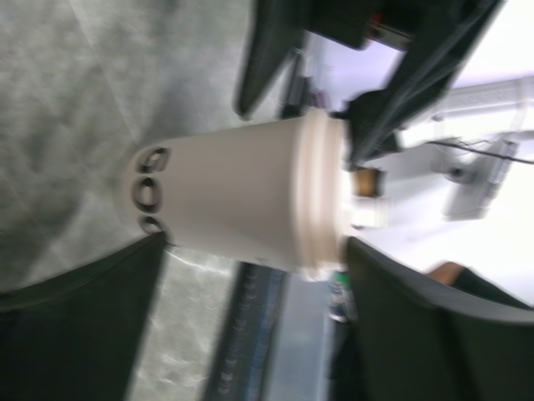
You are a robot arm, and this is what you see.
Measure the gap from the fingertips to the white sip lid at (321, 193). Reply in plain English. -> Estimated at 39 millimetres.
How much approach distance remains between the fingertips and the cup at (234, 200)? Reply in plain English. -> 14 millimetres in the pointing direction.
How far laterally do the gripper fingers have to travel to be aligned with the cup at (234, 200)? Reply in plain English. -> 9 millimetres left, roughly.
